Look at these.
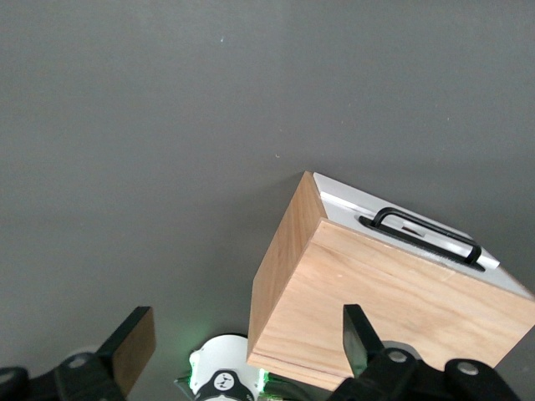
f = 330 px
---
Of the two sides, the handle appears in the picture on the right.
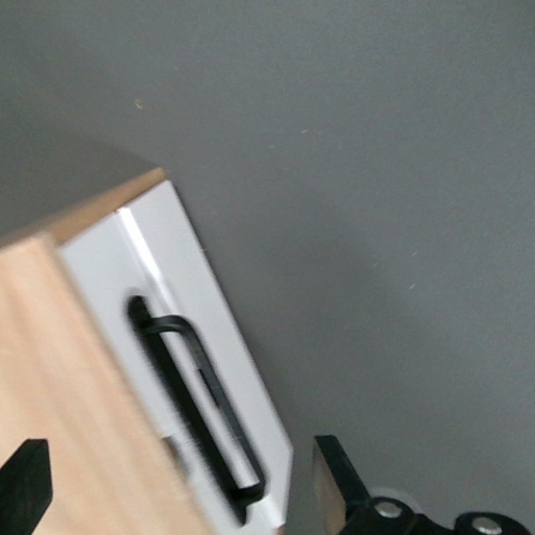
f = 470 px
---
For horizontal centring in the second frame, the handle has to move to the right.
